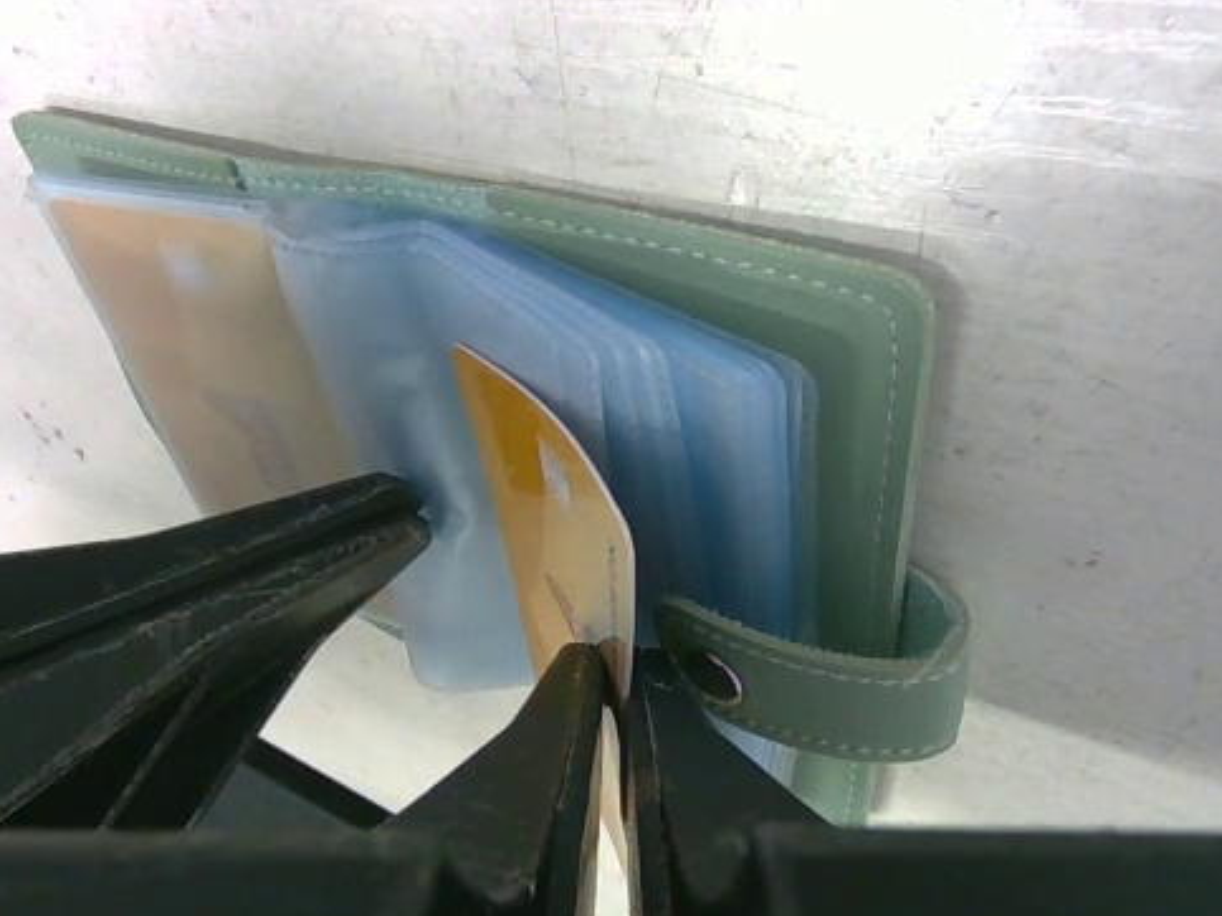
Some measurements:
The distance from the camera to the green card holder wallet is 119 millimetres.
